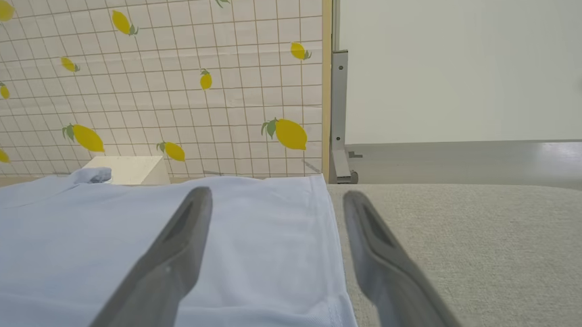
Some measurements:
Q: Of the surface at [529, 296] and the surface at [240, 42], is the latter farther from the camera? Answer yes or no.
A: Yes.
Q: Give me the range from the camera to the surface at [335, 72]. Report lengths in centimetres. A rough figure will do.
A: The surface at [335, 72] is at a depth of 86 cm.
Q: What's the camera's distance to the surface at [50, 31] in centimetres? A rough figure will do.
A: The image puts the surface at [50, 31] at a depth of 77 cm.
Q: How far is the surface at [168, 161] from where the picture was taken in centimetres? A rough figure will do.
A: From where the picture was taken, the surface at [168, 161] is about 94 cm away.
